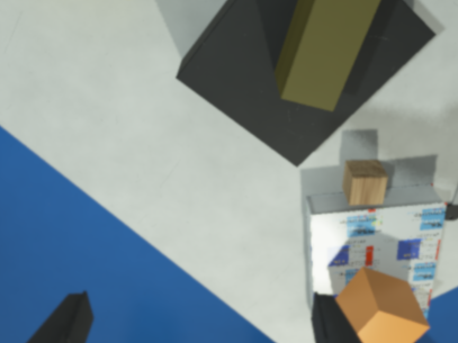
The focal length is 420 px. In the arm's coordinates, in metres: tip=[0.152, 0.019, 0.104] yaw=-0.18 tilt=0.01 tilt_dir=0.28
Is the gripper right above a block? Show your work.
Block: at (326, 32)
Going straight down, the gripper lands at: (219, 70)
Gap right in the image ≈ 0.061 m
Gap up in the image ≈ 0.037 m
Image right, in the arm's axes = (cos(yaw), sin(yaw)) = (cos(-0.18), sin(-0.18)) = (0.984, -0.179)
Image up, in the arm's axes = (-sin(yaw), cos(yaw)) = (0.179, 0.984)
Move = gap right × image right + gap up × image up = 0.061 × (0.984, -0.179) + 0.037 × (0.179, 0.984) = (0.067, 0.025) m
Target = tip + move = (0.152, 0.019) + (0.067, 0.025) = (0.219, 0.044) m
Length of the move = √(0.067² + 0.025²) = 0.072 m
Lined up (within 0.02 m)? 0.072 ≥ 0.02, so no
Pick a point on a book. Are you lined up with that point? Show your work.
Book: at (375, 238)
Going straight down, the gripper lands at: (219, 70)
Gap right in the image ≈ 0.140 m
Gap up in the image ≈ -0.166 m
Image right, in the arm's axes = (cos(yaw), sin(yaw)) = (cos(-0.18), sin(-0.18)) = (0.984, -0.179)
Image up, in the arm's axes = (-sin(yaw), cos(yaw)) = (0.179, 0.984)
Move = gap right × image right + gap up × image up = 0.140 × (0.984, -0.179) + (-0.166) × (0.179, 0.984) = (0.108, -0.188) m
Target = tip + move = (0.152, 0.019) + (0.108, -0.188) = (0.260, -0.169) m
Length of the move = √(0.108² + (-0.188)²) = 0.217 m
Lined up (within 0.02 m)? 0.217 ≥ 0.02, so no
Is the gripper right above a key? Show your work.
Key: at (455, 206)
Going straight down, the gripper lands at: (219, 70)
Gap right in the image ≈ 0.220 m
Gap up in the image ≈ -0.150 m
Image right, in the arm's axes = (cos(yaw), sin(yaw)) = (cos(-0.18), sin(-0.18)) = (0.984, -0.179)
Image up, in the arm's axes = (-sin(yaw), cos(yaw)) = (0.179, 0.984)
Move = gap right × image right + gap up × image up = 0.220 × (0.984, -0.179) + (-0.150) × (0.179, 0.984) = (0.190, -0.187) m
Target = tip + move = (0.152, 0.019) + (0.190, -0.187) = (0.342, -0.168) m
Length of the move = √(0.190² + (-0.187)²) = 0.267 m
Lined up (within 0.02 m)? 0.267 ≥ 0.02, so no
